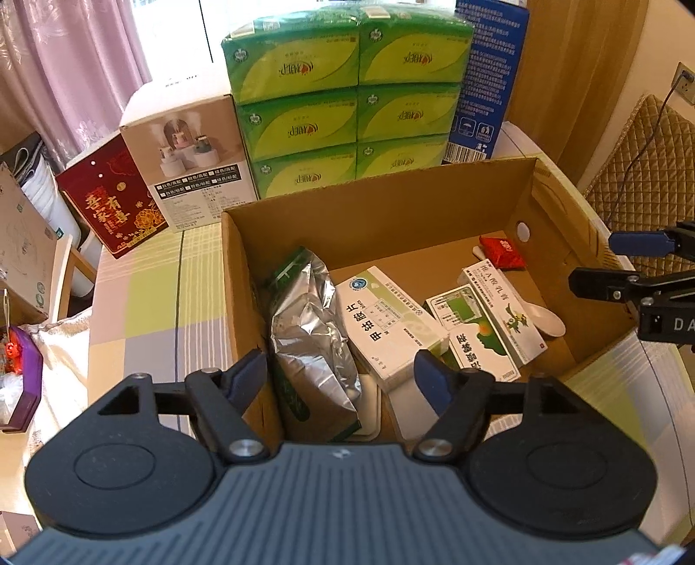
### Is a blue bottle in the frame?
no

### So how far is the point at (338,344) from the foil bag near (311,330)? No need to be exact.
1 inch

